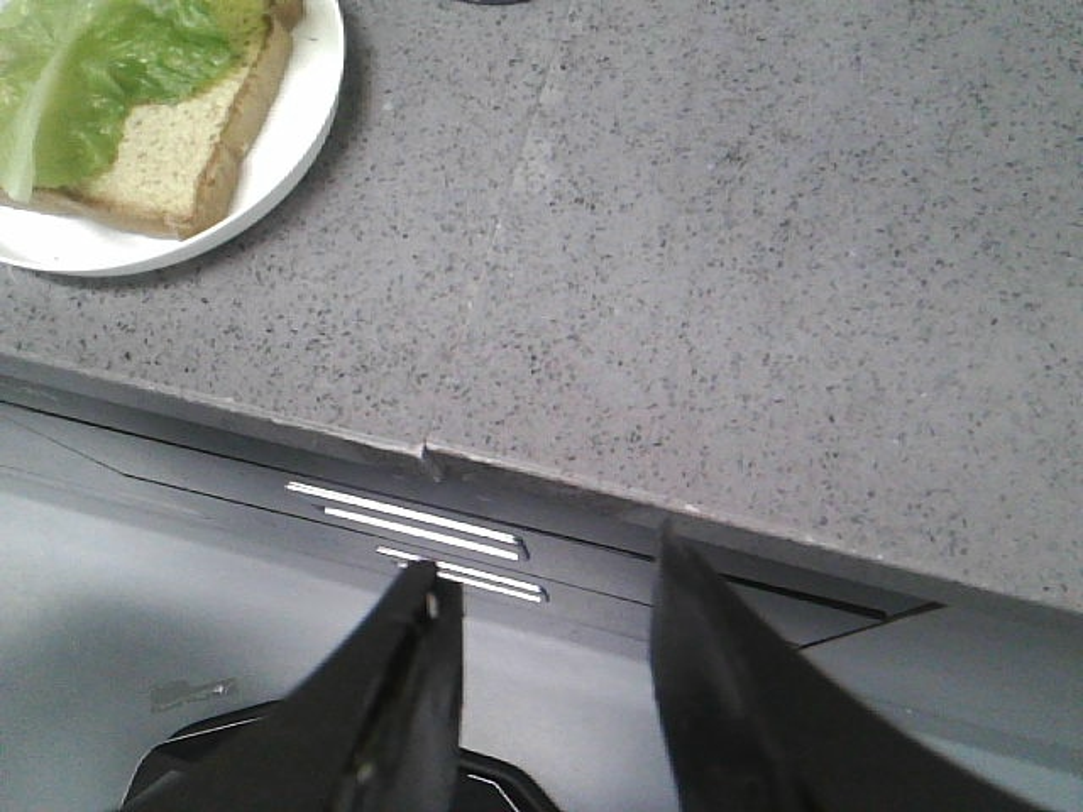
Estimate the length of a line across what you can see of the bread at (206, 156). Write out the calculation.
Real size ≈ 4.5 cm
Opposite edges: (163, 104), (234, 190)
Size in the image = √((234 − 163)² + (190 − 104)²) = 112 px
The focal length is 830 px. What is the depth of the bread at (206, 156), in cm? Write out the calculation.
Distance from the camera = focal length × real size / size in the image = 830 × 4.5 / 112 = 33.3 cm
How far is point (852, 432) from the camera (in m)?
0.288
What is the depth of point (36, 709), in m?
1.089
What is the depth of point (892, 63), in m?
0.342
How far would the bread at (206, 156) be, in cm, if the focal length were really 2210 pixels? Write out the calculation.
Distance from the camera = focal length × real size / size in the image = 2210 × 4.5 / 112 = 88.8 cm
